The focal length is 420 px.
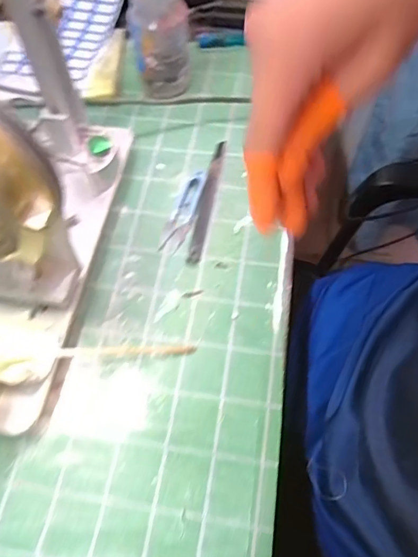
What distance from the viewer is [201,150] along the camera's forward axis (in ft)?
1.686

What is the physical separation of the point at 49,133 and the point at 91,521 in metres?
0.390

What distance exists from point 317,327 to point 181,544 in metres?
0.263

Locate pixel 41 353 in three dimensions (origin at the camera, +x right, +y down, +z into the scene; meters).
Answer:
(-0.138, 0.065, 0.334)

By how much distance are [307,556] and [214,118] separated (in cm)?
54.0

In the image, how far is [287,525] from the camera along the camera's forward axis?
47.9 centimetres

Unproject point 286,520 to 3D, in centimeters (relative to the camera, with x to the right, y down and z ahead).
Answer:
(10.0, 31.4, 48.4)

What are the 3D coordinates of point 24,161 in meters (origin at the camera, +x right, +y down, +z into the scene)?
(-0.106, -0.062, 0.258)

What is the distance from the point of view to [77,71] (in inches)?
23.08

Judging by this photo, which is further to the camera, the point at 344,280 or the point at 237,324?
the point at 344,280

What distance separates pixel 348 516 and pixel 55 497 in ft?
0.798

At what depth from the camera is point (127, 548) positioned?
26.5 centimetres

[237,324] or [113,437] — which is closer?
[113,437]

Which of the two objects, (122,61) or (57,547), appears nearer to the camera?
(57,547)

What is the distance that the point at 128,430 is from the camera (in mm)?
321

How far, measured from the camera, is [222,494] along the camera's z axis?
28.3 centimetres

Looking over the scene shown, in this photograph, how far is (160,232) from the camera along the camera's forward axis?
444 millimetres

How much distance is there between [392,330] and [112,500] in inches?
10.80

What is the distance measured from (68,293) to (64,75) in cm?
21.2

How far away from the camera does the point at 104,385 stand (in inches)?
13.62

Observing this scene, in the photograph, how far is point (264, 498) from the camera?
0.936ft

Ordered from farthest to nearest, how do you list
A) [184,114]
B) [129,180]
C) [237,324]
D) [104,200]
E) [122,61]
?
1. [122,61]
2. [184,114]
3. [129,180]
4. [104,200]
5. [237,324]

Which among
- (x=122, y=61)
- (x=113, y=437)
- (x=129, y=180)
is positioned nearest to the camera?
(x=113, y=437)
